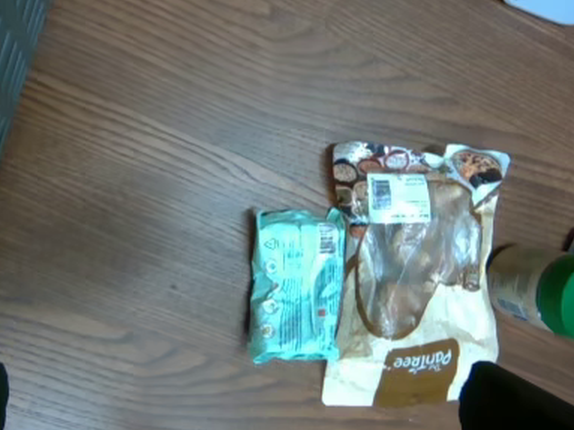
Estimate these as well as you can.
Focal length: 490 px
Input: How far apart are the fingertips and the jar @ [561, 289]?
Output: 36.9 centimeters
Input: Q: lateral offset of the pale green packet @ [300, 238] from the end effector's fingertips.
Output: 5.4 centimeters right
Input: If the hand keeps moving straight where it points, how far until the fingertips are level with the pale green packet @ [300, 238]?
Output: 26.2 centimeters
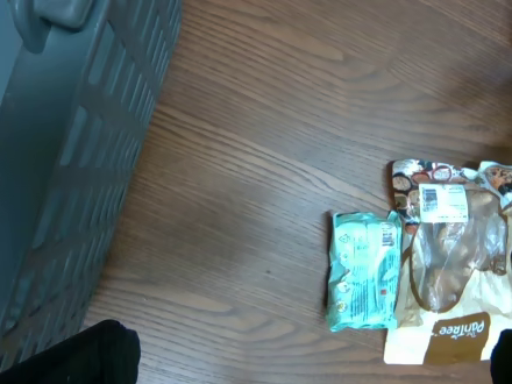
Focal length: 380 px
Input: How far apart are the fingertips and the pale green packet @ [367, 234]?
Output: 29.2 centimeters
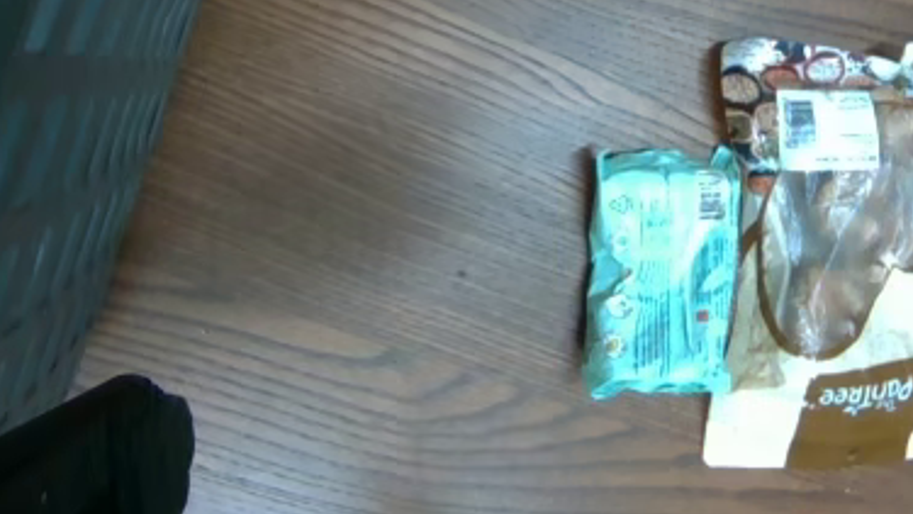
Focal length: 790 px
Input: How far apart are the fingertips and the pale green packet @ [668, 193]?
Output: 29.2 centimeters
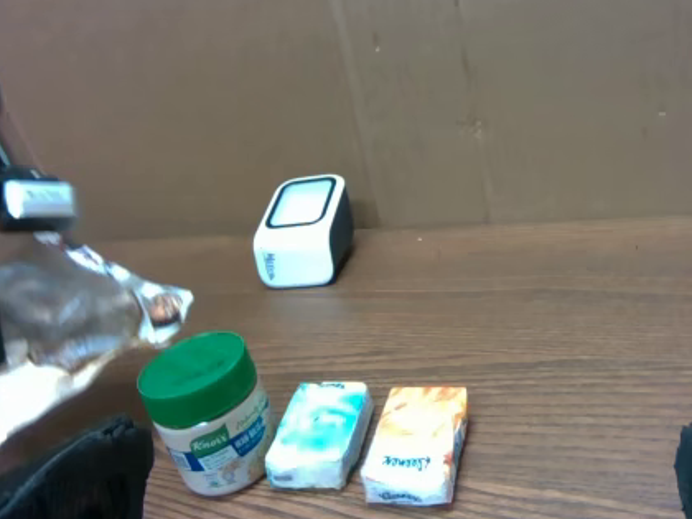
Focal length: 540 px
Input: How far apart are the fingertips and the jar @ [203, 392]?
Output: 25.1 centimeters
